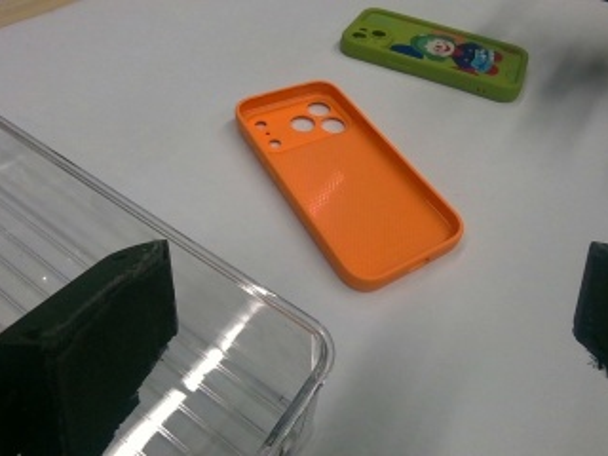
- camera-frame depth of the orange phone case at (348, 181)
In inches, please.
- 9.7 in.
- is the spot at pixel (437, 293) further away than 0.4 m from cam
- No.
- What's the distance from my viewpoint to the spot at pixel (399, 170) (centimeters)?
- 25.3 cm.
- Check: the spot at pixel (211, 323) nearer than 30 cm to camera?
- Yes.
